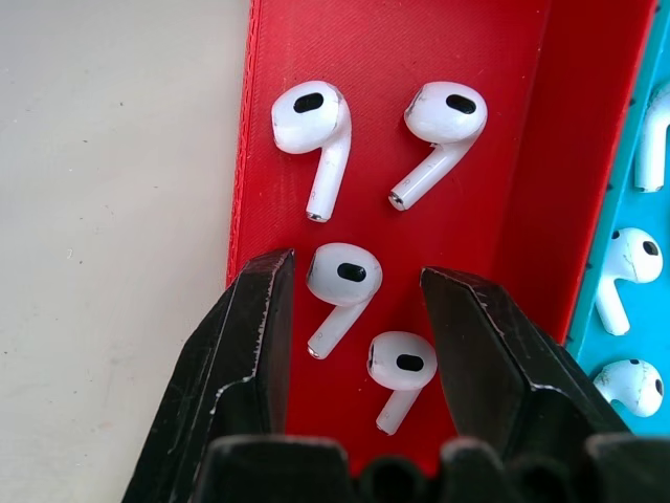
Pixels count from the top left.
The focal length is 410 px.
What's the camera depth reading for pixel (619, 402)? It's roughly 12.1 centimetres from the lens.
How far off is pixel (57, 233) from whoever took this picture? It's about 9.8 centimetres away.
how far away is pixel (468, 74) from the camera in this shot Maybe 9.9 centimetres.
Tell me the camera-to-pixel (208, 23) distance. Around 9.3 centimetres.
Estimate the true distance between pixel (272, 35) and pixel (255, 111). The distance is about 1.7 centimetres.
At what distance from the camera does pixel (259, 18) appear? It's 9.2 centimetres away.
